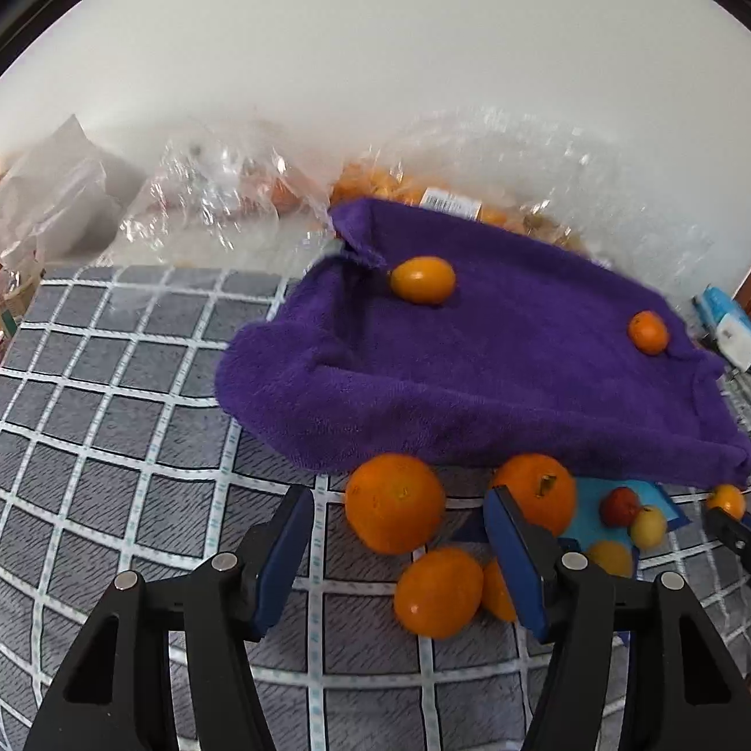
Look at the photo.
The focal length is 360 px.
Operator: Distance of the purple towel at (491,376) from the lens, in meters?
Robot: 0.202 meters
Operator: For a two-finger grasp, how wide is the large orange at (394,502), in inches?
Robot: 1.5 inches
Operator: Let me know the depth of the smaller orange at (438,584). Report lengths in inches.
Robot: 4.3 inches
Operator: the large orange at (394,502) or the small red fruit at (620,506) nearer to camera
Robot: the large orange
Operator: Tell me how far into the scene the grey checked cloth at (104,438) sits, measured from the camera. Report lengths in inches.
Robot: 5.2 inches
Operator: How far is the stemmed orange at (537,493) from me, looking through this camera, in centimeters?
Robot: 13.1 centimeters
